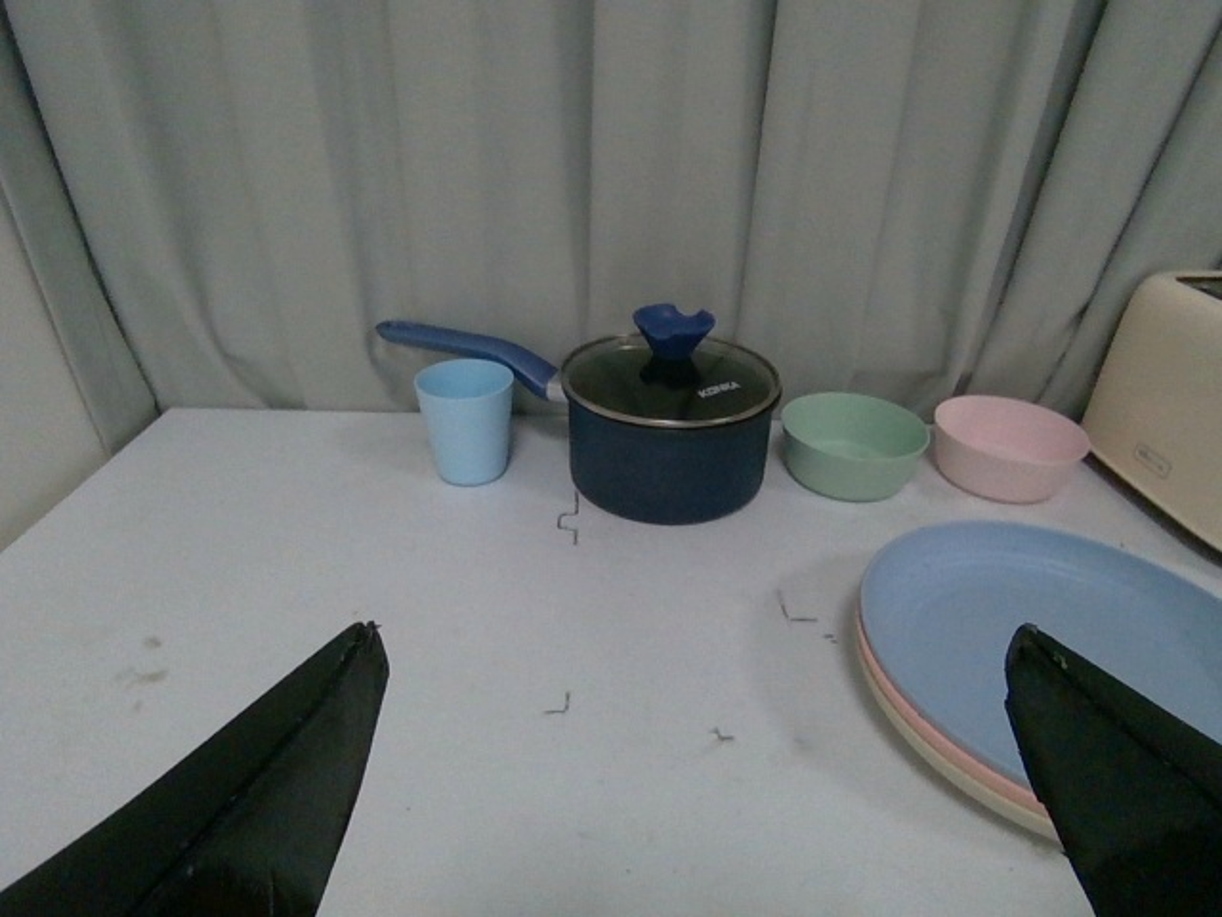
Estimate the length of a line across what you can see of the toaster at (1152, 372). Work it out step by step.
Actual span: about 18.2 cm
Edges: (1152, 276), (1152, 503)
Apparent span = 503 - 276 = 227 px
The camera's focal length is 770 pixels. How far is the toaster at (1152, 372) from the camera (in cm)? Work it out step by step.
Distance from the camera = focal length * actual span / apparent span = 770 * 18.2 / 227 = 61.7 cm
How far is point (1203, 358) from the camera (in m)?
0.547
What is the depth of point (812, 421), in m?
0.664
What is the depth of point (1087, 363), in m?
0.663
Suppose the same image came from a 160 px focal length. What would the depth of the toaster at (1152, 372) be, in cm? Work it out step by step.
Distance from the camera = focal length * actual span / apparent span = 160 * 18.2 / 227 = 12.8 cm
